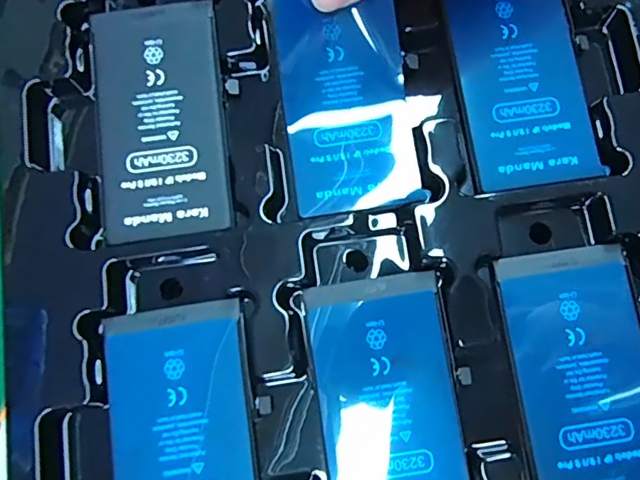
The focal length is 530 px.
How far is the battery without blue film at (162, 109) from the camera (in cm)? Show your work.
Edges: (149, 7), (171, 237)
Physical size ~ 7.9 cm
Size in pixels = sqrt((171 - 149)**2 + (237 - 7)**2) = 231 px
Distance from the camera = focal length * physical size / size in pixels = 530 * 7.9 / 231 = 18.1 cm
